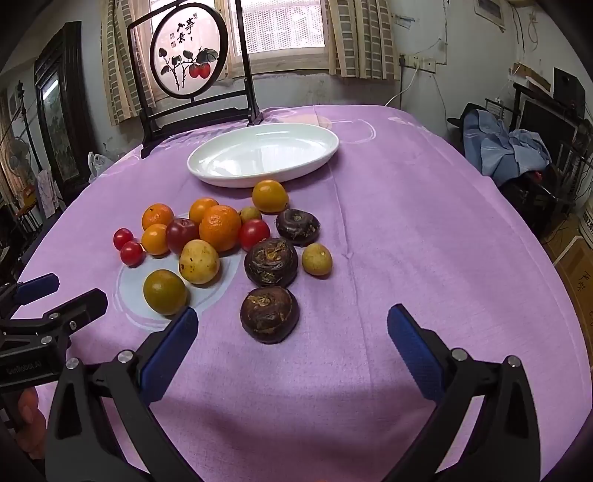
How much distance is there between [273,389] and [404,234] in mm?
184

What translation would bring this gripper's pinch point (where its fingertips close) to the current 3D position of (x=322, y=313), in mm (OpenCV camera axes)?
(20, 16, 35)

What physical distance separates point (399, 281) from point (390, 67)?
3.457ft

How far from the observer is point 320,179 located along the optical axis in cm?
30.6

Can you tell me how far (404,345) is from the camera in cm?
8.8

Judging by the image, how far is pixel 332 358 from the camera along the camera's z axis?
5.40 inches

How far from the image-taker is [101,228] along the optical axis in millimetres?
284

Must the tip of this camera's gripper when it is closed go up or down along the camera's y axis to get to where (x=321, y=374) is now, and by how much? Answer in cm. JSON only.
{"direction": "down", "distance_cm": 4.9}

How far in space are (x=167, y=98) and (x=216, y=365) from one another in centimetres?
141.3

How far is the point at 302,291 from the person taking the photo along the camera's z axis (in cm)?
18.1

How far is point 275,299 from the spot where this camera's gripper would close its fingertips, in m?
0.030

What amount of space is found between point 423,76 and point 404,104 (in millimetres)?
221

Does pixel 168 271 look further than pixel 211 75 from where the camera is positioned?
No

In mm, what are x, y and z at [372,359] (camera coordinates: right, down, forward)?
(53, 78, 133)

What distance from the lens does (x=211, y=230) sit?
20.2 cm

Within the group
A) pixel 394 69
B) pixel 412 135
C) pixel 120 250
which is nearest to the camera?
pixel 120 250

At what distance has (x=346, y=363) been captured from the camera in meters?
0.133

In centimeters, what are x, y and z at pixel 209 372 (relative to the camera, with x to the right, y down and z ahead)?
(-5.9, 9.2, 13.5)

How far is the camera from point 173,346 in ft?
0.258

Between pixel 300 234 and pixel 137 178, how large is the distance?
424 mm

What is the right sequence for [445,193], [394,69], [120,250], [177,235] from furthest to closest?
[394,69] > [445,193] > [120,250] > [177,235]

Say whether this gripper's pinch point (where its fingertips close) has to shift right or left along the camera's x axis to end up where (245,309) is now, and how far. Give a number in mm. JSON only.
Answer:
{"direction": "left", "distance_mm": 35}

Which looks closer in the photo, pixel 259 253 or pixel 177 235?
pixel 259 253

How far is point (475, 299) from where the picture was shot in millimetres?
145

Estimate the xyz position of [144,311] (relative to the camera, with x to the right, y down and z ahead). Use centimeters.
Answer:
(-13.9, 6.4, 17.3)

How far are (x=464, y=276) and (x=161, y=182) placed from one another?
47.0 cm
